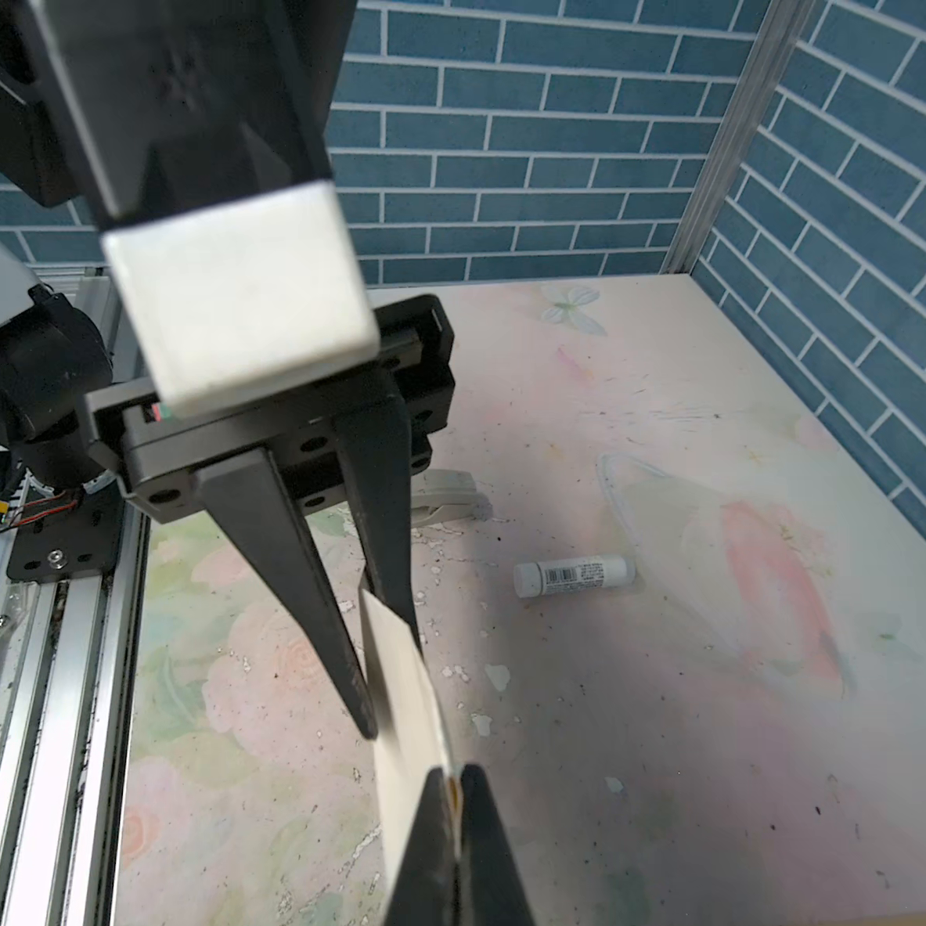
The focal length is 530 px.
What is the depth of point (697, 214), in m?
0.77
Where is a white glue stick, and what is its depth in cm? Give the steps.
Pixel: (569, 575)
Edge pixels: (514, 581), (633, 566)
Span in pixels = sqrt((633 - 514)^2 + (581 - 566)^2) = 120 px
Actual span: about 10.1 cm
Distance = focal length * actual span / span in pixels = 530 * 10.1 / 120 = 44.6 cm
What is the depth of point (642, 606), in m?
0.44
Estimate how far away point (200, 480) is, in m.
0.13
